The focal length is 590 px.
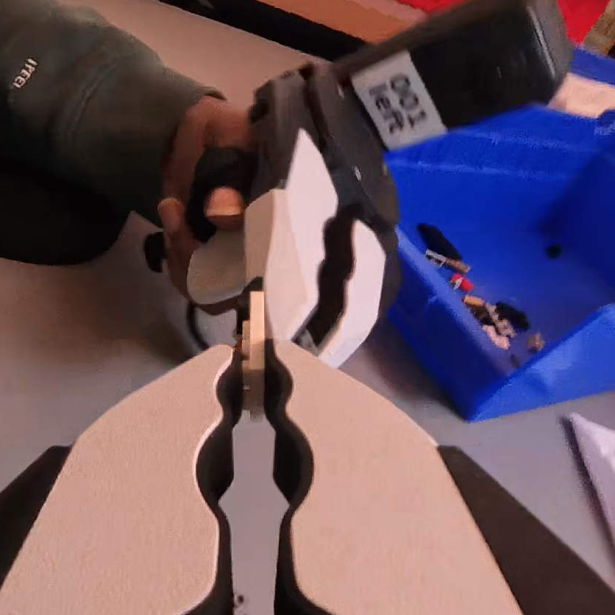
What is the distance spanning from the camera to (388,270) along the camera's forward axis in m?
0.26

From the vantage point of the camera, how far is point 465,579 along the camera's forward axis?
72mm

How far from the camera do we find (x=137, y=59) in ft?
1.04

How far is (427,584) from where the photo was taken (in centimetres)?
7.0

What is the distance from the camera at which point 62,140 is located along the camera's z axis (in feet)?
1.02

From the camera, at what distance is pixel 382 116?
11.16 inches

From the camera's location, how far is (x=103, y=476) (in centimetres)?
8.4

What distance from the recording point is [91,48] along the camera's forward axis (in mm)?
313

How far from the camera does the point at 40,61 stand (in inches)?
12.10
